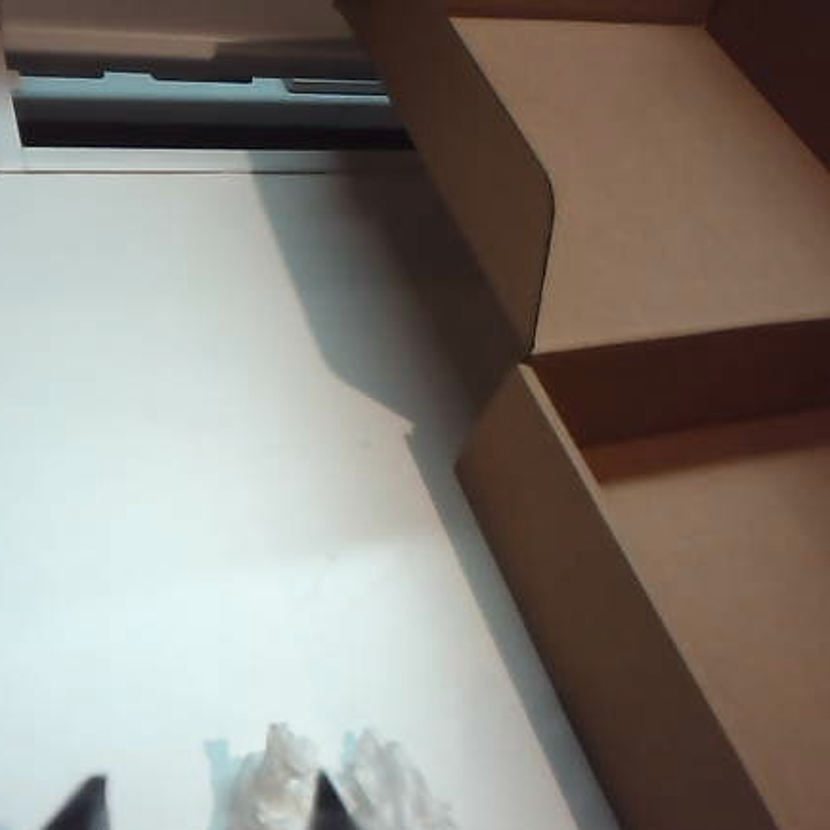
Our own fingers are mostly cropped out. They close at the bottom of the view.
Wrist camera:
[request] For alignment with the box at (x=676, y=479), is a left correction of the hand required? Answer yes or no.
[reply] No.
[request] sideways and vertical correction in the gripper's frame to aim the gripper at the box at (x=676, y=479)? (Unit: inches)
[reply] right by 6.1; down by 3.5
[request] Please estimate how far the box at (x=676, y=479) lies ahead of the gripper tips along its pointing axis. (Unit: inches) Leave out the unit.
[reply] 9.0
